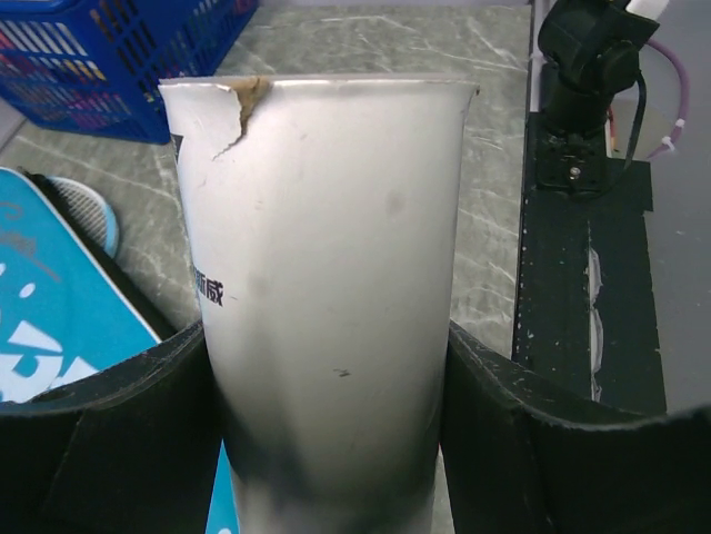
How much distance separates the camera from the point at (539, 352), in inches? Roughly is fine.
15 in

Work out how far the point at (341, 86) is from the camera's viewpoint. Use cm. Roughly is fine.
7 cm

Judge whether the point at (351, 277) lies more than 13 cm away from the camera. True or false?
false

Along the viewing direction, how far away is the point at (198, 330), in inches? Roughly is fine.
5 in

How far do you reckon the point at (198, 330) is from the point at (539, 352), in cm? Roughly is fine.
33 cm

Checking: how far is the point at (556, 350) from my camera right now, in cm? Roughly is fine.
38 cm

